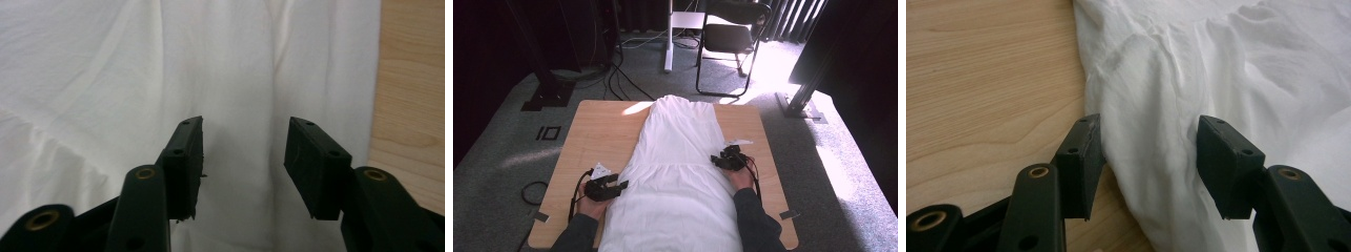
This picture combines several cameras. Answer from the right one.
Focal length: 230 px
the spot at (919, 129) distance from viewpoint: 5 inches
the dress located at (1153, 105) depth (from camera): 4 inches
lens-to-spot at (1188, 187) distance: 4 inches
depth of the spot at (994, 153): 5 inches
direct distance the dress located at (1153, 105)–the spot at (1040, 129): 3 inches
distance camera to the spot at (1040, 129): 5 inches
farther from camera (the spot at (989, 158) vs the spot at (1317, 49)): the spot at (1317, 49)
